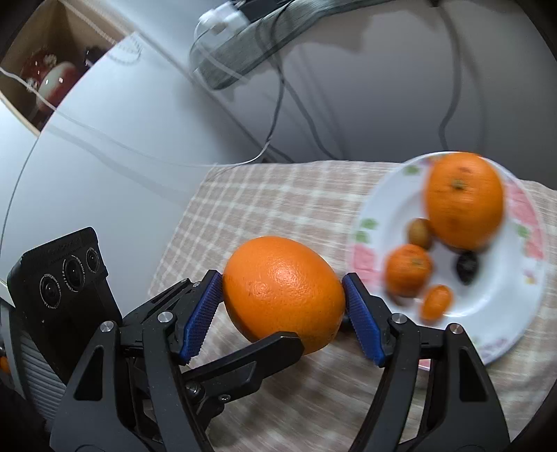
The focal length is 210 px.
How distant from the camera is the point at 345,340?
0.521 feet

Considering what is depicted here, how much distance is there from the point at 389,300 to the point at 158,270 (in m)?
0.43

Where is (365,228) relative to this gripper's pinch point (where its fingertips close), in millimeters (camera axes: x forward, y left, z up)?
(39, -70, 29)

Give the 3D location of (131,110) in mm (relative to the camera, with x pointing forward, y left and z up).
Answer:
(314, 301, 222)

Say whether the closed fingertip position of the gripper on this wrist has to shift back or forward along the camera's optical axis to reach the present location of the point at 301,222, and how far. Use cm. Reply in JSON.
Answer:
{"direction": "forward", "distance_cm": 11.8}

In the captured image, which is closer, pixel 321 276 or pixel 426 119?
pixel 321 276

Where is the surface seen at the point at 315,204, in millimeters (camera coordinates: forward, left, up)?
(249, -42, 18)

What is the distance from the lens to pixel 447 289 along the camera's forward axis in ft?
0.38

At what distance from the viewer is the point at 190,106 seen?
1.348 feet

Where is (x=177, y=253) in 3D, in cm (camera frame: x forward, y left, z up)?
(38.1, 20.0, -6.5)

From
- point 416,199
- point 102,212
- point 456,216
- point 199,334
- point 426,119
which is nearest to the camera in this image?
point 199,334

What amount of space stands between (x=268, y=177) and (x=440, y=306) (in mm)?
278

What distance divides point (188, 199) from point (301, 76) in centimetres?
34.8

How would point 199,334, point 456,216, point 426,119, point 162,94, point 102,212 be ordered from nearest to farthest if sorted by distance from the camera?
point 199,334 → point 456,216 → point 426,119 → point 102,212 → point 162,94

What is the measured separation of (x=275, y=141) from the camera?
52.7 cm

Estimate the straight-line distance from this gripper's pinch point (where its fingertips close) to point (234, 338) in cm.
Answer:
14.8

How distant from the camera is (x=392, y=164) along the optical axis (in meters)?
0.21

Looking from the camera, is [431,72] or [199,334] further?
[431,72]

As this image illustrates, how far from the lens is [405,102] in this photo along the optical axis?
0.836ft

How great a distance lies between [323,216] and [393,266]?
0.368 ft

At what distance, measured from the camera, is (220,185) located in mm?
399

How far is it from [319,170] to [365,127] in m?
0.17

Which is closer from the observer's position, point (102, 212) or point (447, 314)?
point (447, 314)

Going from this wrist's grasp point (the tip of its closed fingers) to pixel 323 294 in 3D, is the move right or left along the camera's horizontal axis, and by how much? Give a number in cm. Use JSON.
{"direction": "right", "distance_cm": 1.8}

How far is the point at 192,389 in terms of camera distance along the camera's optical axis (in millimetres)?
57

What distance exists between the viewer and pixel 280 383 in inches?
6.46

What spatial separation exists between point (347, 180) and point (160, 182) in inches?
14.50
